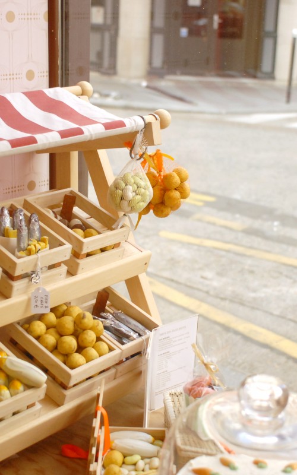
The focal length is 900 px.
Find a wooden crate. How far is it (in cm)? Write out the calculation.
Position in the image: (57, 364)
Edges: (7, 332), (103, 370)
Size in the image = sqrt((103 - 7)^2 + (370 - 332)^2) = 103 px
True size: about 16.0 cm
Depth = focal length * true size / size in the image = 900 * 16.0 / 103 = 139.8 cm
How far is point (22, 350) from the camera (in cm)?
144.3
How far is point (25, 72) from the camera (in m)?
1.63
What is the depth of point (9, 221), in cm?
140.2
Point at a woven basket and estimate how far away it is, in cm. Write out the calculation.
Position in the image: (187, 435)
Edges: (165, 392), (198, 456)
Size in the image = sqrt((198 - 165)^2 + (456 - 392)^2) = 72 px
True size: about 9.0 cm
Depth = focal length * true size / size in the image = 900 * 9.0 / 72 = 112.5 cm
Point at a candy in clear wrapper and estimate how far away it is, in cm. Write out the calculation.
Position in the image: (204, 373)
Edges: (188, 405), (213, 336)
Size in the image = sqrt((213 - 188)^2 + (405 - 336)^2) = 73 px
True size: about 11.7 cm
Depth = focal length * true size / size in the image = 900 * 11.7 / 73 = 144.2 cm
